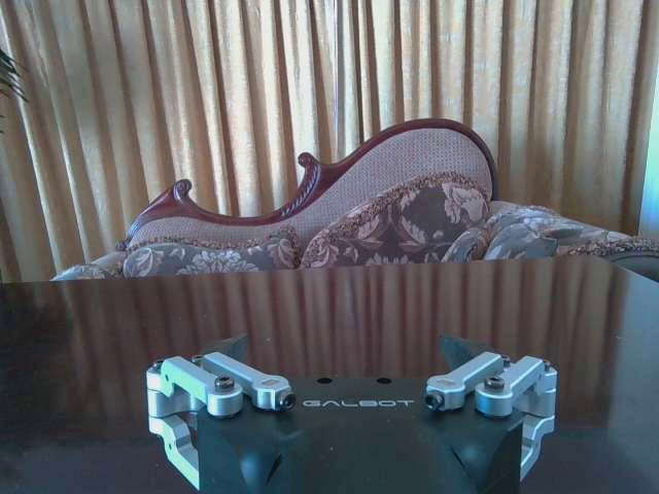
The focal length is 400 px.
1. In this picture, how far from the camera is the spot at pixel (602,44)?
around 2.08 m
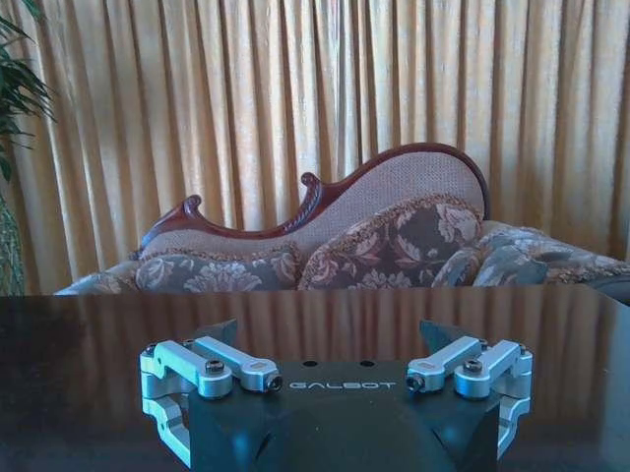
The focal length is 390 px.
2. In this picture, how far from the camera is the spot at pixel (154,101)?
around 2.28 m
